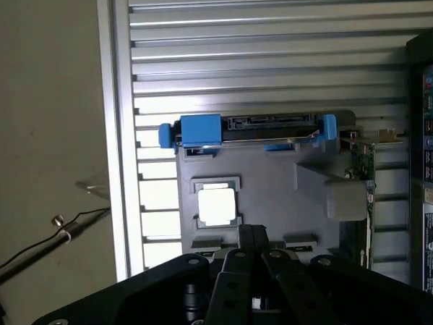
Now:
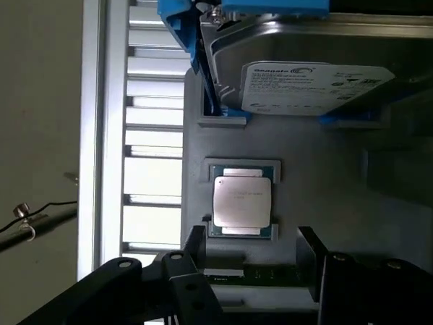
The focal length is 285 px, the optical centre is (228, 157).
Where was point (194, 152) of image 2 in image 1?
[184, 175]
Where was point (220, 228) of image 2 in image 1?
[205, 222]
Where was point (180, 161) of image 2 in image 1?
[175, 180]
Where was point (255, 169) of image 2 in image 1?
[223, 183]
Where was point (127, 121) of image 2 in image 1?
[138, 158]
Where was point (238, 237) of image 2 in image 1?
[217, 227]
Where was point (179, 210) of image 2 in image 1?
[178, 212]
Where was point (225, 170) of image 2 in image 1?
[204, 185]
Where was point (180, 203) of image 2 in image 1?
[178, 207]
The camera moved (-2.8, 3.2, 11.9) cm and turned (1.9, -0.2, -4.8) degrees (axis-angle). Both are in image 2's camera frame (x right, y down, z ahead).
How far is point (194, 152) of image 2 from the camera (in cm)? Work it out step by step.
In image 1: (184, 175)
Lens distortion: small
Without the rotation = (184, 175) rotated by (-1.9, 0.2, 4.8) degrees = (183, 181)
Shift in y = 181 - 152 = 29 px
Pixels from centre = 181 - 157 = 24 px
Depth = (focal length * move down - pixels from centre * move ahead) / shift = (285 * 3.2 - 24 * 11.9) / 29 = (912 - 285.6) / 29 = 626.4 / 29 = 21.6 cm
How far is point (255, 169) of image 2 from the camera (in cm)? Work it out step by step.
In image 1: (223, 183)
Lens distortion: small
Without the rotation = (223, 183) rotated by (-1.9, 0.2, 4.8) degrees = (221, 192)
Shift in x = 221 - 255 = -34 px
Pixels from centre = 221 - 228 = -7 px
Depth = (focal length * move right - pixels from centre * move ahead) / shift = (285 * (-2.8) - (-7) * 11.9) / (-34) = (-798 - (-83.3)) / (-34) = -714.7 / (-34) = 21.0 cm
